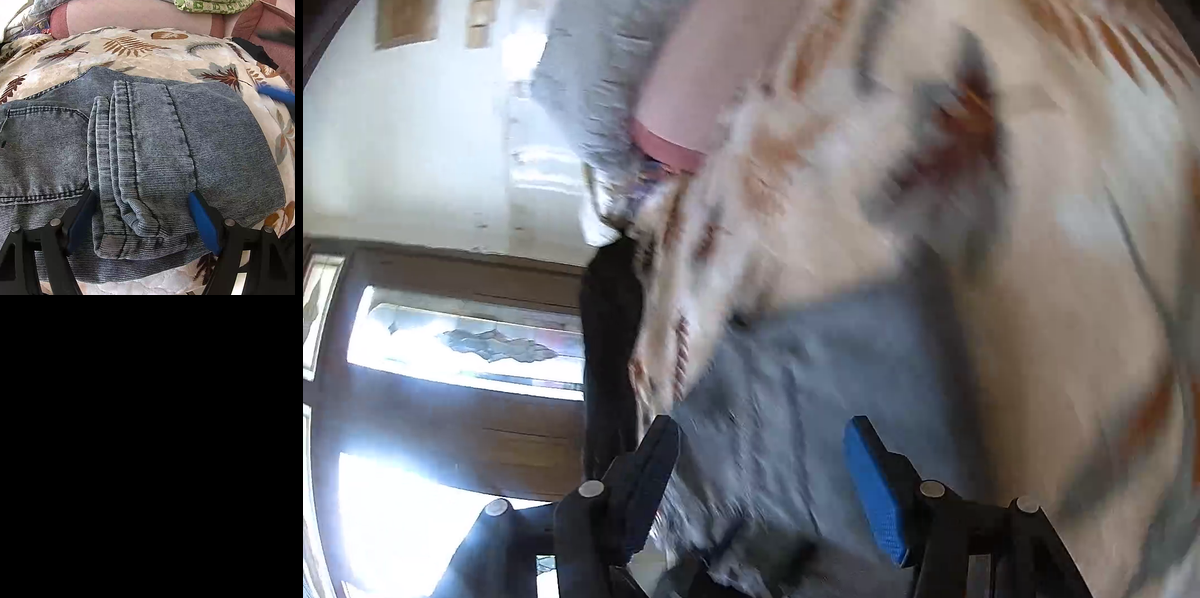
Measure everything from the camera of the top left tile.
Prompt: is the camera less than 40 cm away from the leaf-print blanket at <141, 50>
(yes/no)
Response: Yes.

Prompt: Tell me the distance between the camera and point <219, 124>. In cm, please.
Response: 16.3 cm.

Prompt: Distance of the leaf-print blanket at <141, 50> relative to point <36, 140>? In cm, please.
Response: 27.4 cm.

Prompt: camera to point <36, 140> distance pls
In cm, please.
Response: 11.9 cm.

Prompt: How far is point <29, 70> from where the picture was taken? In cm, please.
Response: 23.4 cm.

Prompt: Estimate the camera's range to point <127, 60>. In cm, please.
Response: 24.7 cm.

